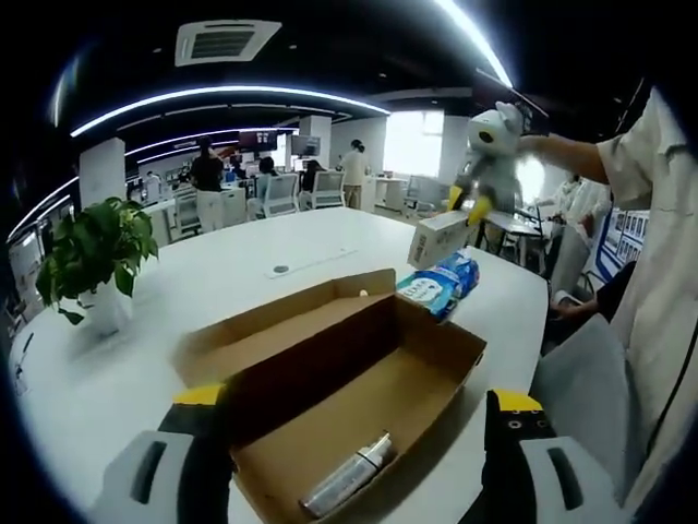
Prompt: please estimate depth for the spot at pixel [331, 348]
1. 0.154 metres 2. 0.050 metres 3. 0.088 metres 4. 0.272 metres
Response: 4

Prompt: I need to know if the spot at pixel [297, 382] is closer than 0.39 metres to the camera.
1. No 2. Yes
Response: 2

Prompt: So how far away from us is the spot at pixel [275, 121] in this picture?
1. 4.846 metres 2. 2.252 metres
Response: 1

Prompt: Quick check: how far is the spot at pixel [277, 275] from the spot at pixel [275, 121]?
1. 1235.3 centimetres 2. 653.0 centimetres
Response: 2

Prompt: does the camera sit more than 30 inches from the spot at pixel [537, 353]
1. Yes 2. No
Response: 2

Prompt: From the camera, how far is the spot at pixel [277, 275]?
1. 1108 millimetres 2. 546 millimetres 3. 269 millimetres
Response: 2

